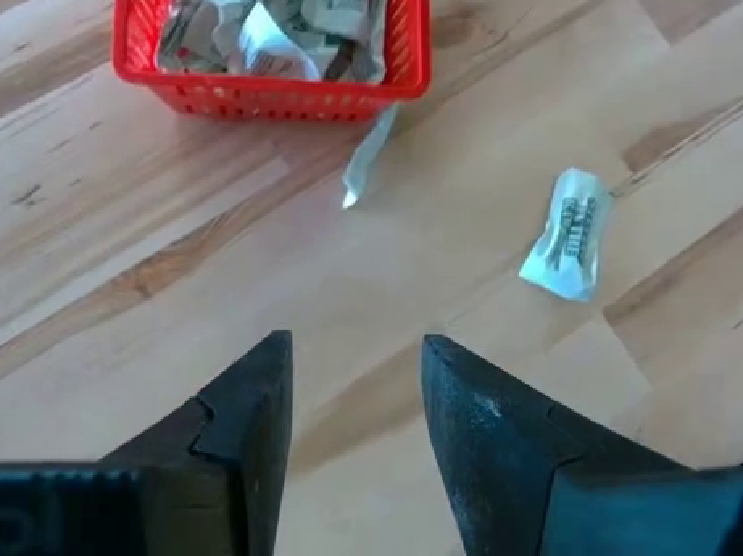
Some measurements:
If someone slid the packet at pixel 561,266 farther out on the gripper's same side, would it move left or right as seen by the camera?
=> right
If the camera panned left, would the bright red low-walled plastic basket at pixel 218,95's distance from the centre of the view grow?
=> no
